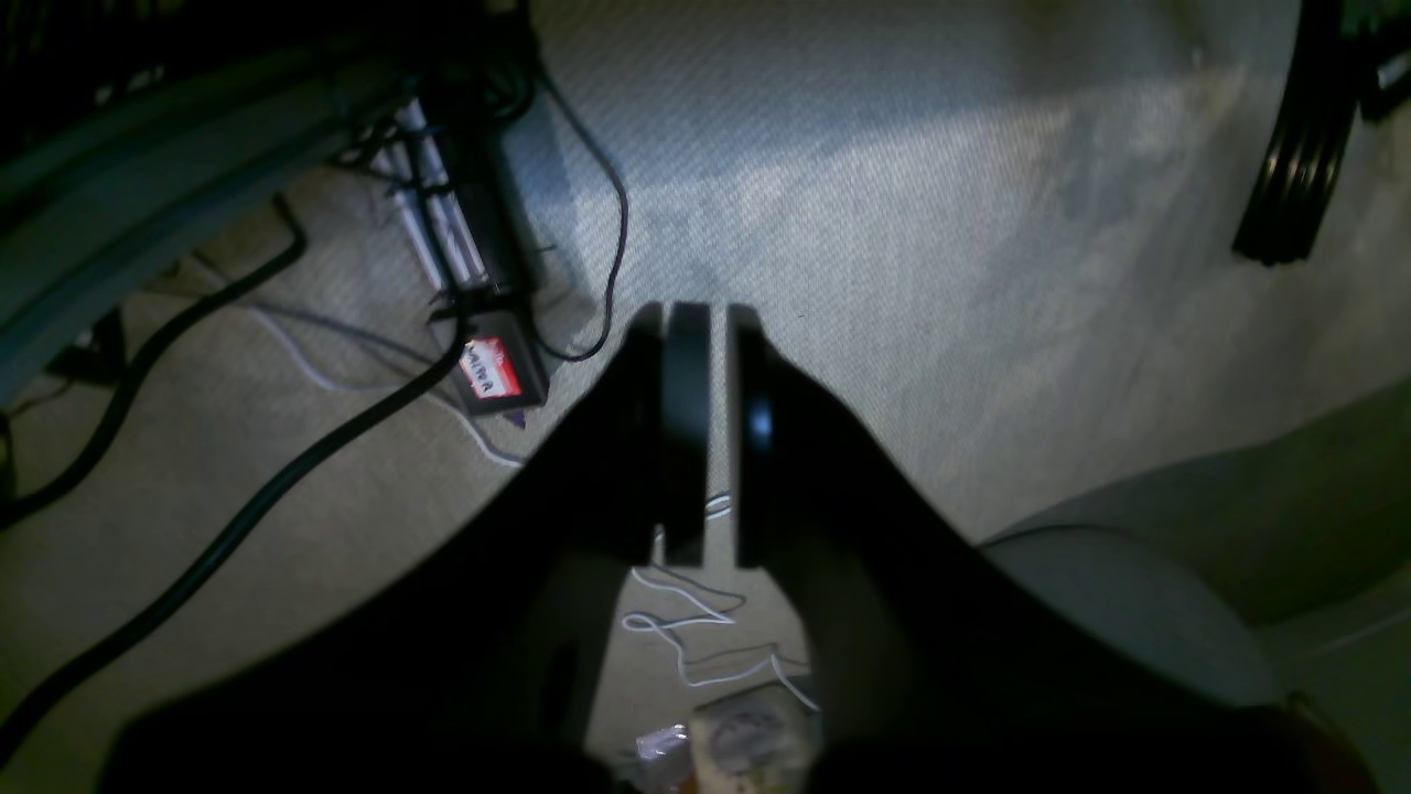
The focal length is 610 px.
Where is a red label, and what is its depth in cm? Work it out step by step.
Location: (487, 365)
Edges: (475, 338), (499, 397)
Span in the image = √((499 - 475)² + (397 - 338)²) = 64 px
Real span ≈ 7.3 cm
Distance from the camera = focal length × real span / span in the image = 610 × 7.3 / 64 = 69.6 cm
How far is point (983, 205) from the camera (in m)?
0.699
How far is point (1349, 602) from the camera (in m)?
1.386
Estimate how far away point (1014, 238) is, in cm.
72.9
